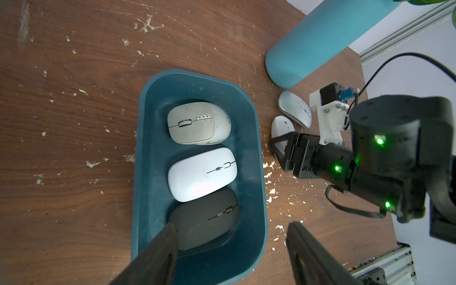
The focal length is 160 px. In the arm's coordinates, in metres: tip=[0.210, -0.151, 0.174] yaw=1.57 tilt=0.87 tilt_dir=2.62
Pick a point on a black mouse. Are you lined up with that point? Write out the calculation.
Black mouse: at (204, 220)
Spot straight below the gripper: (175, 205)
Gap right in the picture ~ 0.037 m
Gap up in the picture ~ -0.018 m
Picture right, in the arm's axes = (cos(yaw), sin(yaw)) = (cos(1.57), sin(1.57)) = (0.001, 1.000)
Picture up, in the arm's axes = (-sin(yaw), cos(yaw)) = (-1.000, 0.001)
Move = gap right * picture right + gap up * picture up = 0.037 * (0.001, 1.000) + (-0.018) * (-1.000, 0.001) = (0.018, 0.037) m
New position = tip + move = (0.210, -0.151) + (0.018, 0.037) = (0.228, -0.114) m
Distance to move = sqrt(0.018**2 + 0.037**2) = 0.041 m
Lined up (within 0.02 m)? 0.041 >= 0.02, so no
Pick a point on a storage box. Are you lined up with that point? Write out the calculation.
Storage box: at (141, 173)
Spot straight below the gripper: (175, 205)
Gap right in the picture ~ -0.046 m
Gap up in the picture ~ 0.037 m
Picture right, in the arm's axes = (cos(yaw), sin(yaw)) = (cos(1.57), sin(1.57)) = (0.001, 1.000)
Picture up, in the arm's axes = (-sin(yaw), cos(yaw)) = (-1.000, 0.001)
Move = gap right * picture right + gap up * picture up = -0.046 * (0.001, 1.000) + 0.037 * (-1.000, 0.001) = (-0.037, -0.046) m
New position = tip + move = (0.210, -0.151) + (-0.037, -0.046) = (0.173, -0.197) m
Distance to move = sqrt((-0.037)**2 + (-0.046)**2) = 0.059 m
Lined up (within 0.02 m)? 0.059 >= 0.02, so no
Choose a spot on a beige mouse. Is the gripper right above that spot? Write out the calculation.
Beige mouse: at (197, 123)
Spot straight below the gripper: (175, 205)
Gap right in the picture ~ 0.016 m
Gap up in the picture ~ 0.104 m
Picture right, in the arm's axes = (cos(yaw), sin(yaw)) = (cos(1.57), sin(1.57)) = (0.001, 1.000)
Picture up, in the arm's axes = (-sin(yaw), cos(yaw)) = (-1.000, 0.001)
Move = gap right * picture right + gap up * picture up = 0.016 * (0.001, 1.000) + 0.104 * (-1.000, 0.001) = (-0.104, 0.016) m
New position = tip + move = (0.210, -0.151) + (-0.104, 0.016) = (0.106, -0.135) m
Distance to move = sqrt((-0.104)**2 + 0.016**2) = 0.105 m
Lined up (within 0.02 m)? 0.105 >= 0.02, so no
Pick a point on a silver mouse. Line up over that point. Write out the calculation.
Silver mouse: at (295, 108)
Spot straight below the gripper: (175, 205)
Gap right in the picture ~ 0.250 m
Gap up in the picture ~ 0.183 m
Picture right, in the arm's axes = (cos(yaw), sin(yaw)) = (cos(1.57), sin(1.57)) = (0.001, 1.000)
Picture up, in the arm's axes = (-sin(yaw), cos(yaw)) = (-1.000, 0.001)
Move = gap right * picture right + gap up * picture up = 0.250 * (0.001, 1.000) + 0.183 * (-1.000, 0.001) = (-0.183, 0.250) m
New position = tip + move = (0.210, -0.151) + (-0.183, 0.250) = (0.027, 0.099) m
Distance to move = sqrt((-0.183)**2 + 0.250**2) = 0.310 m
Already lined up (within 0.02 m)? 0.310 >= 0.02, so no
